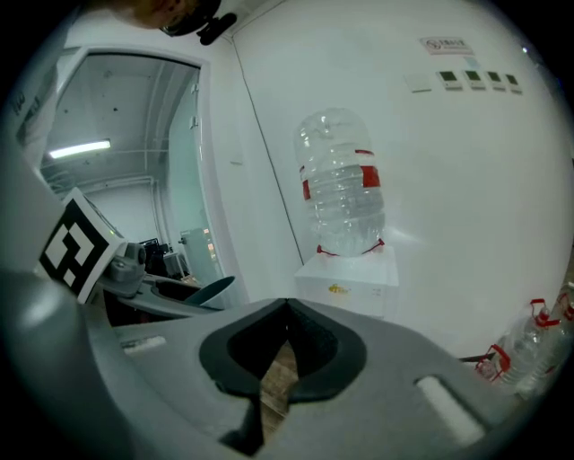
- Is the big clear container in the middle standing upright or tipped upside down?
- Upside down
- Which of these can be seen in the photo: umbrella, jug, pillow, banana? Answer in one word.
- Jug
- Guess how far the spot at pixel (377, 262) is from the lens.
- 35.3 cm
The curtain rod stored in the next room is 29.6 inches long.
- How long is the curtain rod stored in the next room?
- 29.6 inches
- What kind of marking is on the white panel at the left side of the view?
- A black and white square marker pattern
